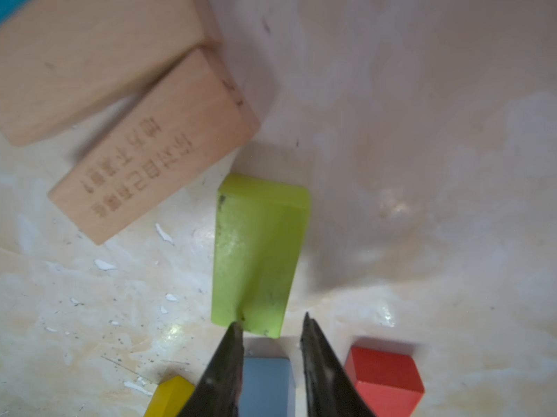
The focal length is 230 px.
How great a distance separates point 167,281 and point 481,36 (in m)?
0.14

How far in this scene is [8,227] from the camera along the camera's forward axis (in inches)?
4.39

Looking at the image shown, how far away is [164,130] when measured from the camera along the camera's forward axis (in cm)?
6.8

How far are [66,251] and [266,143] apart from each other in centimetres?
11.4

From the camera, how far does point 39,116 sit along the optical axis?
0.231 feet

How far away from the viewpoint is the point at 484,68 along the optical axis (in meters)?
0.07

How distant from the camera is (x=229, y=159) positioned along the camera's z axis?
0.278 feet

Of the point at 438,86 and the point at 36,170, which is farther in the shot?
the point at 36,170

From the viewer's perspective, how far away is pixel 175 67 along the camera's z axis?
6.1cm

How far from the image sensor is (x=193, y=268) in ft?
0.36

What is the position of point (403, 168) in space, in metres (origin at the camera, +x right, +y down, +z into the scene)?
(0.042, -0.013, 0.080)

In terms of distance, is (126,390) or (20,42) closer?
(20,42)

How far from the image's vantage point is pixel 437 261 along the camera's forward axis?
0.09 metres

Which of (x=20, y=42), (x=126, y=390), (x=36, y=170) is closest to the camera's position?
(x=20, y=42)

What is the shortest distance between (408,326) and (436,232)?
1.87 inches

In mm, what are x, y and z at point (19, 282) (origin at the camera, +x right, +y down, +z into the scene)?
(-146, 39, 129)

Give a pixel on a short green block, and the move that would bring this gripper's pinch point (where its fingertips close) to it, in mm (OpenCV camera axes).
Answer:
[256,253], offset (-6, -34, -14)
